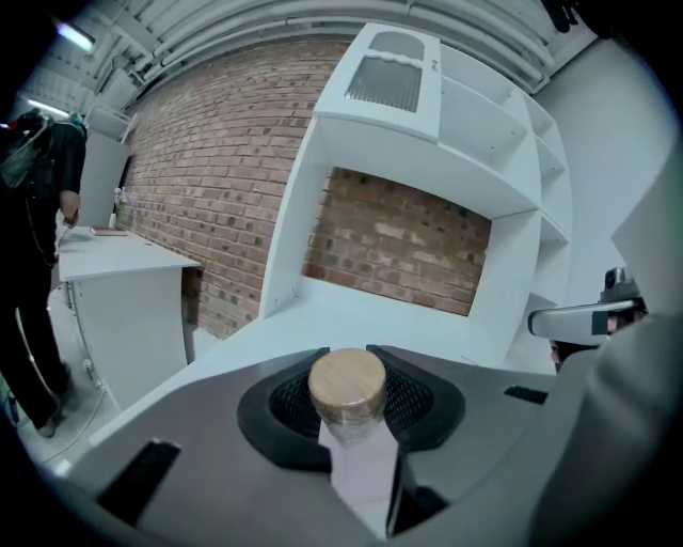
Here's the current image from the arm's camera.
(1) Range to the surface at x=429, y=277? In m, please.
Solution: The surface at x=429, y=277 sits about 0.625 m away.
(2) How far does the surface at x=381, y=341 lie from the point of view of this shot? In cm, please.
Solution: Estimated at 40.0 cm.
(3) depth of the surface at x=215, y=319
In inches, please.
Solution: I'd say 27.5 in.
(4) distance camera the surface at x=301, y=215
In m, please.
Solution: The camera is 0.419 m from the surface at x=301, y=215.
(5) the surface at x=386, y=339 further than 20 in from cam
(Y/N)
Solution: N
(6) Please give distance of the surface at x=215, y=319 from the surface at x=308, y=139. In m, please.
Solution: Best guess: 0.907 m.
